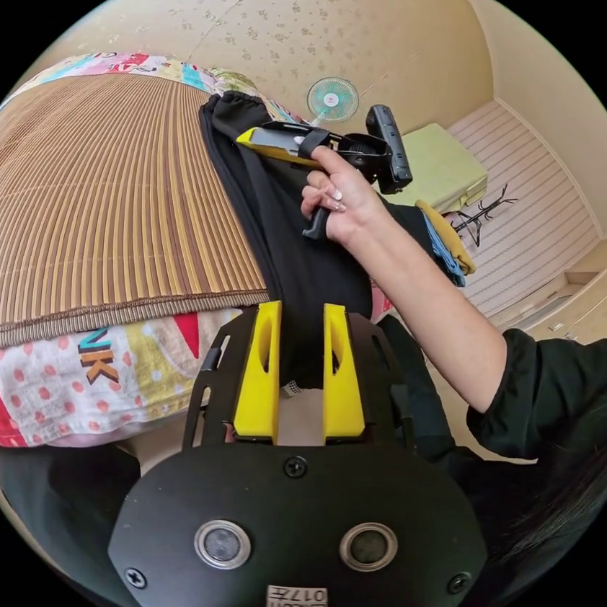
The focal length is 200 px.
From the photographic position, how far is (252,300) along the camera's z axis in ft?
0.58

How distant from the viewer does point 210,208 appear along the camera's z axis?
0.638ft

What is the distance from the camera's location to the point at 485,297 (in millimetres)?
1628

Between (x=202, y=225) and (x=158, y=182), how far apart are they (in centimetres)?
7.5

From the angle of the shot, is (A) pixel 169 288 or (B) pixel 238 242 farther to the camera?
(B) pixel 238 242

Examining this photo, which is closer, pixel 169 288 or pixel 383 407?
pixel 383 407

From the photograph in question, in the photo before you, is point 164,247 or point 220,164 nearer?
point 164,247

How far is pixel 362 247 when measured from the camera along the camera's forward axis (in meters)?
0.19

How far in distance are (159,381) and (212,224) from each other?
0.15 m

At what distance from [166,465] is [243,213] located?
0.766 feet

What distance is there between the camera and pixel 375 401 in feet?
0.22

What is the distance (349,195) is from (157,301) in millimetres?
184

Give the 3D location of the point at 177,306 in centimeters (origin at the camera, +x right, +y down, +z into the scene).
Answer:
(-8.8, 0.2, 12.8)

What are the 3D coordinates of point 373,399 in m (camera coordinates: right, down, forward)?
(0.026, 0.036, 0.069)

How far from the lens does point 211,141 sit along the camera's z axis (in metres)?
0.24

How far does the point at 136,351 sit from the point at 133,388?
25 mm

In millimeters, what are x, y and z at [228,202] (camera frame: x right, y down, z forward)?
(-90, -122, 220)

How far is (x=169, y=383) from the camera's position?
0.384 ft

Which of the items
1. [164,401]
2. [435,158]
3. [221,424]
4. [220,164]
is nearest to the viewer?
[221,424]

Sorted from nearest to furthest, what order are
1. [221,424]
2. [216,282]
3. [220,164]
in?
1. [221,424]
2. [216,282]
3. [220,164]

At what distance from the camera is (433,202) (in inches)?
56.85

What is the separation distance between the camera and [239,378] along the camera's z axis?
0.08 metres

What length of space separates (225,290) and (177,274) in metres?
0.04
